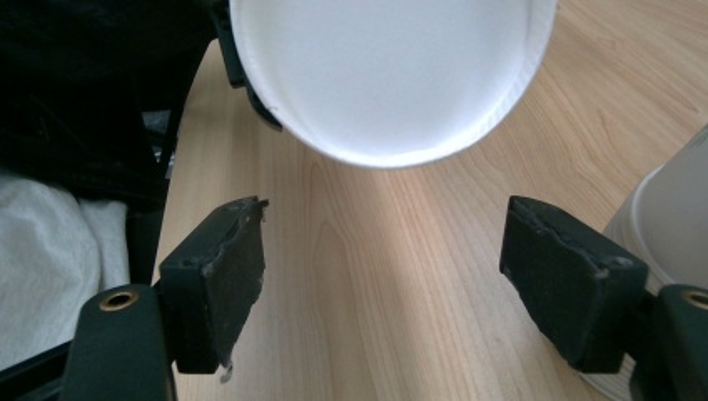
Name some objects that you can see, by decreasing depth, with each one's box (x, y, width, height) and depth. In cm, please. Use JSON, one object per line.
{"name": "gray cloth", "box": [0, 172, 129, 197], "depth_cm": 26.6}
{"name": "white cup", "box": [583, 125, 125, 276], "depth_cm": 10.8}

